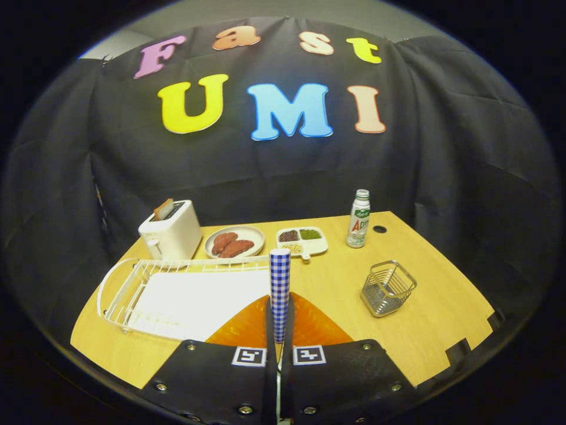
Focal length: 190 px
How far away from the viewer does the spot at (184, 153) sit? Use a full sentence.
From where the picture was taken, the spot at (184, 153) is about 728 mm away.
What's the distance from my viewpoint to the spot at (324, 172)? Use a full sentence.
The estimated depth of the spot at (324, 172) from the camera is 844 mm.
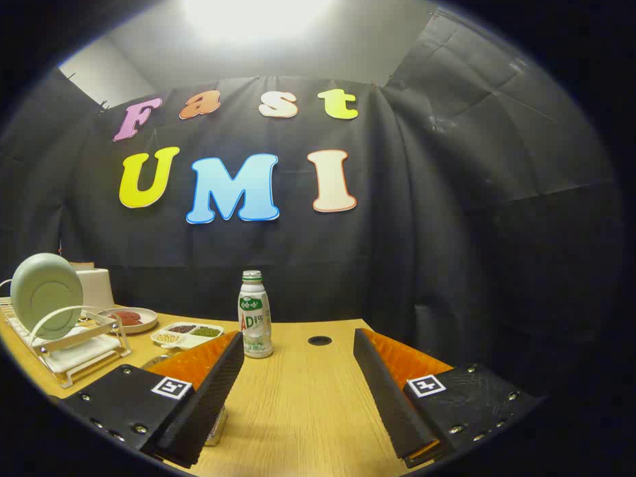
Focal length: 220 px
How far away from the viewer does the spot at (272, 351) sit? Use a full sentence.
From where the picture was taken, the spot at (272, 351) is about 370 mm away.
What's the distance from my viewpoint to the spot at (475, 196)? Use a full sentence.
The estimated depth of the spot at (475, 196) from the camera is 515 mm.
